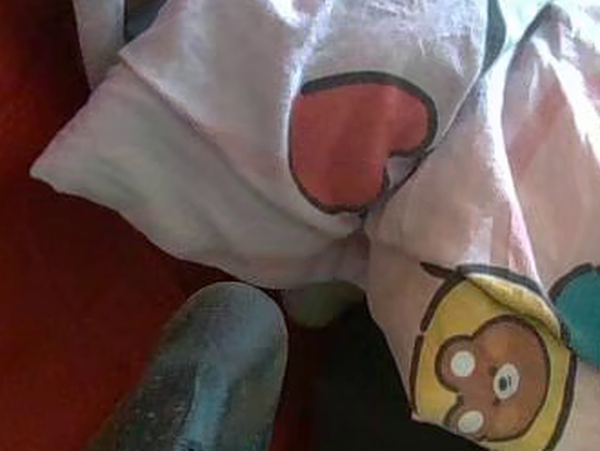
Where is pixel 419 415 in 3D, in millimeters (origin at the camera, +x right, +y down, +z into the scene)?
(44, 71, 268)

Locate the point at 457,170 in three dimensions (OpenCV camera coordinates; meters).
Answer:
(0.060, -0.021, 0.279)

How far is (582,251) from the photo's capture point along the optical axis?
10.41 inches

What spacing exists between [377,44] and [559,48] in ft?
0.289

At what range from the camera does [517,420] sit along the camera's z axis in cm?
27.1

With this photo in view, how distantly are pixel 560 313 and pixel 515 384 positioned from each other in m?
0.032

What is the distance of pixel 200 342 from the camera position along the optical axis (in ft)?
0.276

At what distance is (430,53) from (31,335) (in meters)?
0.219

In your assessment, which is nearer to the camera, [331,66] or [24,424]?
[331,66]

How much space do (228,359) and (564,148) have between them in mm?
225

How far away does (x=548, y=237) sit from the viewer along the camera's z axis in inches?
10.57

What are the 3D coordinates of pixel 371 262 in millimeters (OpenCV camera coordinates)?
(32, 17, 325)

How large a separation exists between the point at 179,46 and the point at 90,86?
0.061m

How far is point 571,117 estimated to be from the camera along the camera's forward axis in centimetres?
27.8

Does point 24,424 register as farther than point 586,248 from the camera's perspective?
Yes

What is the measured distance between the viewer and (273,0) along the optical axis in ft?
0.820

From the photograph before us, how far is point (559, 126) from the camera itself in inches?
10.92

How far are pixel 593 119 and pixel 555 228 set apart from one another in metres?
0.047

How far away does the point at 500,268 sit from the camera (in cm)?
26.4

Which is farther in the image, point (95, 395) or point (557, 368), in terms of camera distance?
point (95, 395)

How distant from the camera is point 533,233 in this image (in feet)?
0.886
